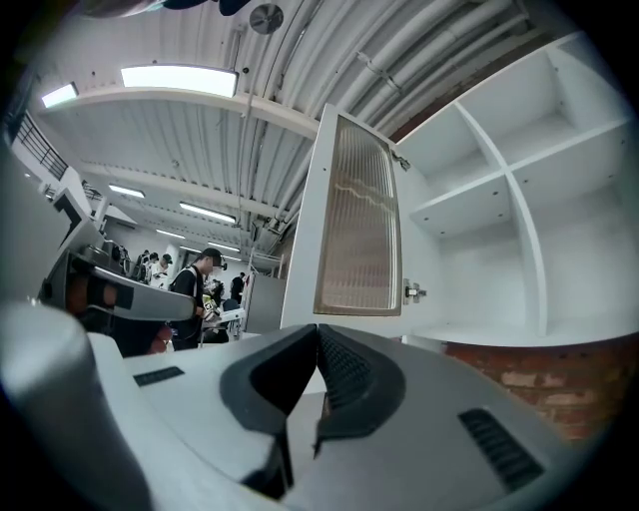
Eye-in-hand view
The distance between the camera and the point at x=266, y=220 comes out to 3.3 m.
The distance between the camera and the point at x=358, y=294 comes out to 0.3 m.
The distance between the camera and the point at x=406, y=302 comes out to 0.3 m.
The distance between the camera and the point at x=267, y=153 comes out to 1.7 m.
